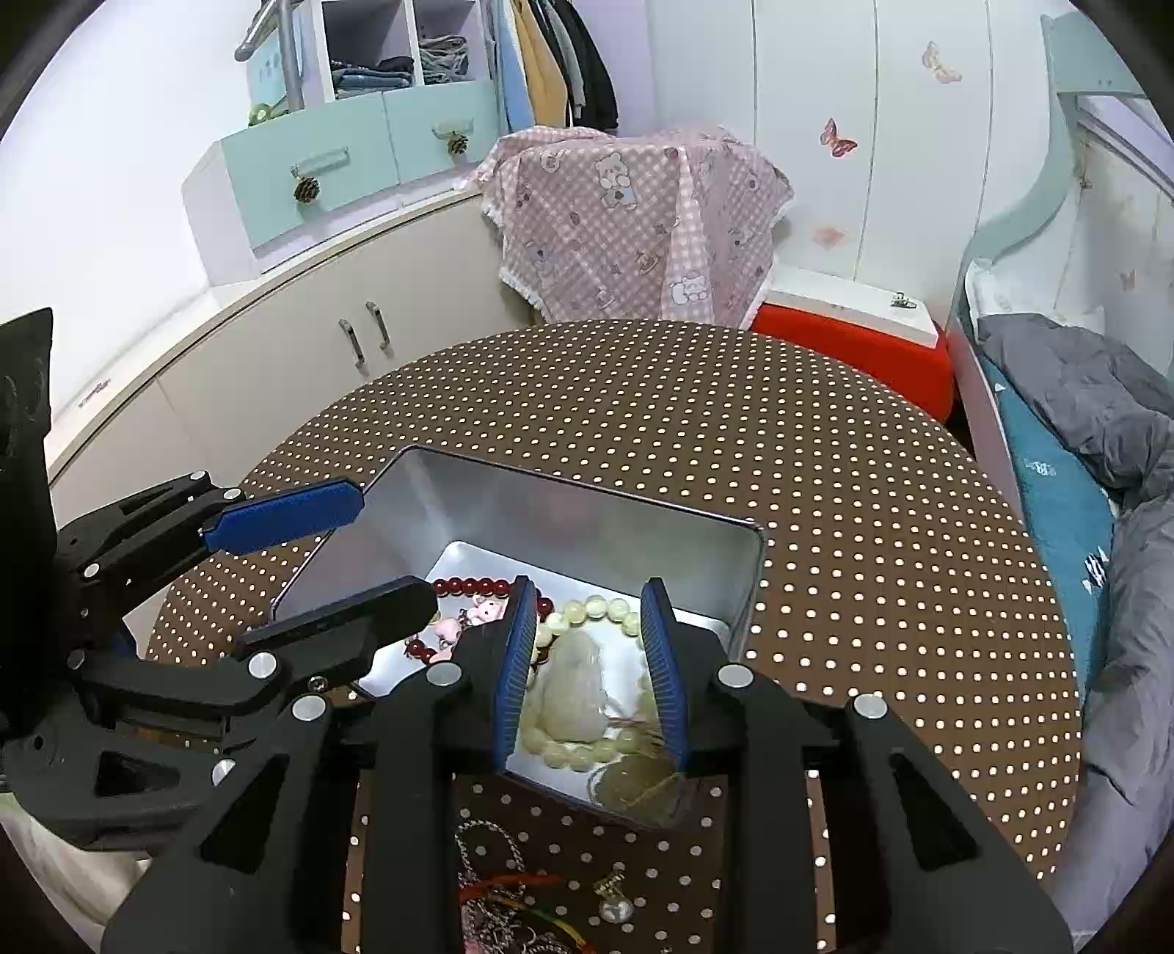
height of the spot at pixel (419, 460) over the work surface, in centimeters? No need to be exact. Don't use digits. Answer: Six centimetres
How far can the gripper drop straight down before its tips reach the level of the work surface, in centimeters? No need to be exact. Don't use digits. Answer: Six centimetres
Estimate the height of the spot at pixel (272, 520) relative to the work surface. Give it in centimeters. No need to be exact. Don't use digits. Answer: Nine centimetres
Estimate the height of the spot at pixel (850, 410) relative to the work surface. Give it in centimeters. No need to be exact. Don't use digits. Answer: Zero centimetres
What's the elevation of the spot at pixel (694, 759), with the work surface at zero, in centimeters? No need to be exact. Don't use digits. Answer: Nine centimetres
